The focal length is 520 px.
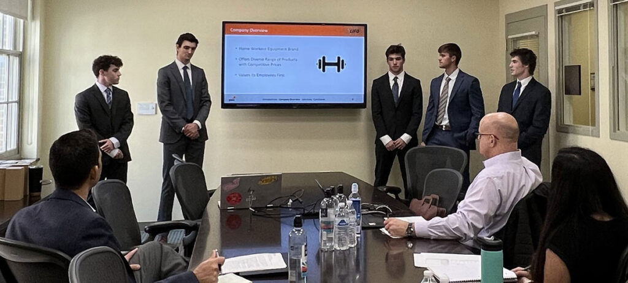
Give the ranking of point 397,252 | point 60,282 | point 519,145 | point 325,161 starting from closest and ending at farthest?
point 60,282
point 397,252
point 519,145
point 325,161

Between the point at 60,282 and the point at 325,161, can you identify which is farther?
the point at 325,161

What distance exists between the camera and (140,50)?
210 inches

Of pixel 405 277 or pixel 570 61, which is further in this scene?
pixel 570 61

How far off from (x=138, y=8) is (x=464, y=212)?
4.22 meters

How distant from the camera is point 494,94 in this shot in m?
5.86

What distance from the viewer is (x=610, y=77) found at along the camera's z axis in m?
4.17

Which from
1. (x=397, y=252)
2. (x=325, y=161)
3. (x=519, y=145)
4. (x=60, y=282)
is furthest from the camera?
(x=325, y=161)

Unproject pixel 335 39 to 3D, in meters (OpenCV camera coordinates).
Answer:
(0.22, -1.04, 5.37)

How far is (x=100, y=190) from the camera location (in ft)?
8.17

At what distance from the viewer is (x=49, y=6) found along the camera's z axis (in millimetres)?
5180

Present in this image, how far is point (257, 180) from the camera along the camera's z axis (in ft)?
9.46

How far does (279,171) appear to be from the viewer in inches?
219

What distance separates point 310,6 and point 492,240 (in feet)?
14.4

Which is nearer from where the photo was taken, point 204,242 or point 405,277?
point 405,277

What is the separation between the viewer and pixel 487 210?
228 centimetres

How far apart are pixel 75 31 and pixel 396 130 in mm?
3364

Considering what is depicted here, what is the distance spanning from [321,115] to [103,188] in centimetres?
332

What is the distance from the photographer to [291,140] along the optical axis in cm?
559

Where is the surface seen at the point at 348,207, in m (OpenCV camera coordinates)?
(0.15, 0.28, 2.21)

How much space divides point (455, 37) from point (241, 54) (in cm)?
237

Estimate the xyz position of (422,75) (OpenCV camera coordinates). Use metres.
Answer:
(1.18, -0.72, 5.72)

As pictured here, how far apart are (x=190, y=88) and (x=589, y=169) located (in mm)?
3769
